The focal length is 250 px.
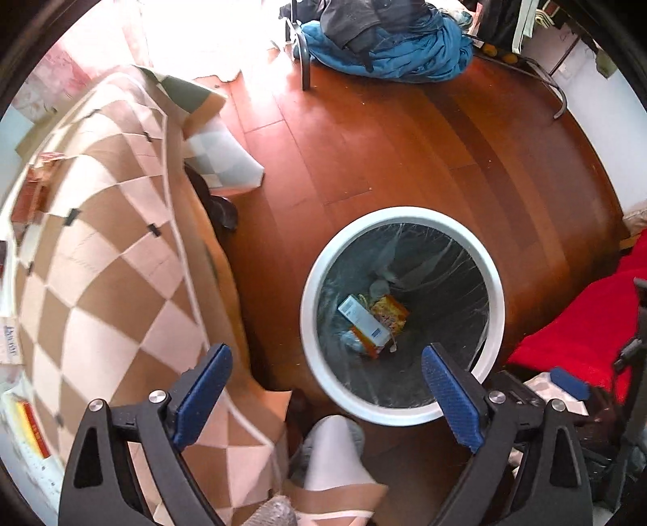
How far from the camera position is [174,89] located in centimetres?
22.8

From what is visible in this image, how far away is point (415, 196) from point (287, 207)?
1.029ft

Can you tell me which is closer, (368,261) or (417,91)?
(368,261)

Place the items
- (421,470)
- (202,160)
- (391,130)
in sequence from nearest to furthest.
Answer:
(202,160) → (421,470) → (391,130)

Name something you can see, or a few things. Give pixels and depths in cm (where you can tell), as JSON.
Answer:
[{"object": "round white trash bin", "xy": [497, 291], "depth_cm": 26.0}, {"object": "orange snack wrapper", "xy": [390, 313], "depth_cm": 47.1}, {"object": "white carton", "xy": [361, 318], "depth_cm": 45.7}, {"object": "blue garment", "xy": [387, 44]}, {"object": "brown-and-cream checkered cloth", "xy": [101, 242]}]

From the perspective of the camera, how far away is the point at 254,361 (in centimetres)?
50.4

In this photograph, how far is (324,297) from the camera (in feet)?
0.958

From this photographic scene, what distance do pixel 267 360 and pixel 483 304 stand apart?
428 millimetres

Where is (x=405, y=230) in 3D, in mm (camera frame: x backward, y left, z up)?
(-301, -101, 55)

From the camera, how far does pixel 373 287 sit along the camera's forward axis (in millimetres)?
489

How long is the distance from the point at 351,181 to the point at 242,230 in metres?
0.284

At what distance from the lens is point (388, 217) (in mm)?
272

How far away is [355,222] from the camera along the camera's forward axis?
272 mm

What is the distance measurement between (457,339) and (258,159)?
23.45 inches

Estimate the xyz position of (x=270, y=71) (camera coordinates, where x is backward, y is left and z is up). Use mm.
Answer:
(-638, 190, 702)

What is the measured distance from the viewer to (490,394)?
0.215 ft

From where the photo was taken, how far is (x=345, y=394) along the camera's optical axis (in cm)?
23.7

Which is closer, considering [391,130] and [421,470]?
[421,470]
